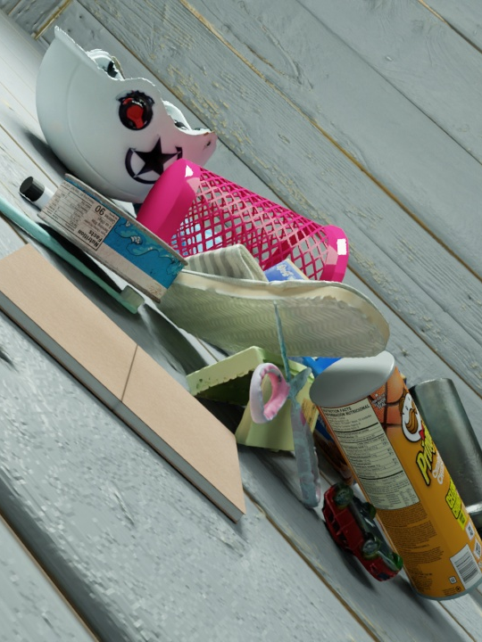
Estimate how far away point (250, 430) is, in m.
0.679
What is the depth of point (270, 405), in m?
0.631
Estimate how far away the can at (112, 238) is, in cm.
70.8
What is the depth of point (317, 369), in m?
0.856
